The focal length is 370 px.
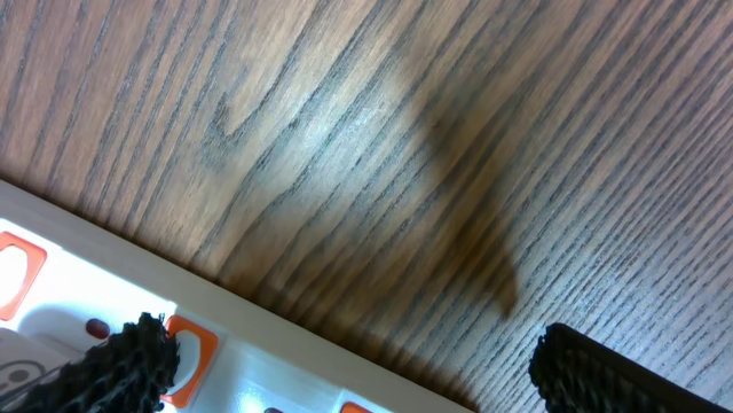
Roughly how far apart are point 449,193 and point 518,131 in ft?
0.080

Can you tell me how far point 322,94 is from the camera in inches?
4.09

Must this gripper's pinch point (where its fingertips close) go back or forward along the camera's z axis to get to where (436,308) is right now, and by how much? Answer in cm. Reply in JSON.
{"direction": "forward", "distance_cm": 1.8}

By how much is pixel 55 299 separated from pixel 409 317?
98 millimetres

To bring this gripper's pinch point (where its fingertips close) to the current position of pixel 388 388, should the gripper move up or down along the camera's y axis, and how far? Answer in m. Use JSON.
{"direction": "down", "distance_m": 0.018}

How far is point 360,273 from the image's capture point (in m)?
0.114

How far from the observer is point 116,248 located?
0.361 feet

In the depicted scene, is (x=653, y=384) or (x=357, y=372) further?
(x=357, y=372)

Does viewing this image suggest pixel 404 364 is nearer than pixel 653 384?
No

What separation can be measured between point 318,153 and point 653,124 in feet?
0.292

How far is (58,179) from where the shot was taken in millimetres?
121

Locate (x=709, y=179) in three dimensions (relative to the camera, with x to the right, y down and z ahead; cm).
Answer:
(9.0, -0.7, 9.6)

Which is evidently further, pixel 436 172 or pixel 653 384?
pixel 436 172

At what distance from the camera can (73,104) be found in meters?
0.114

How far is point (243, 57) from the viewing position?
10.5 centimetres

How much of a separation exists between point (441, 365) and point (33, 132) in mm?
150

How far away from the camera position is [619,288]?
0.344 feet

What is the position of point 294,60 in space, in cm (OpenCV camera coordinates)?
(-1.9, -4.0, 10.3)

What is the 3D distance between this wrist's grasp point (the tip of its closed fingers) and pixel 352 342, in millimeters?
26

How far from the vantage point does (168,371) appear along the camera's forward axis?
9.5 centimetres

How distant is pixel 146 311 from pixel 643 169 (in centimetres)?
13.8

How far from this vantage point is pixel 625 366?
0.228 feet

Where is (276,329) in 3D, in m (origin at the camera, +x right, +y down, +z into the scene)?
(-0.026, 0.037, 0.111)

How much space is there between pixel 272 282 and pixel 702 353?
128 millimetres

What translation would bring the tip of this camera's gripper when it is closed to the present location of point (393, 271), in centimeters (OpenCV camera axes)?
(0.9, -1.5, 1.7)
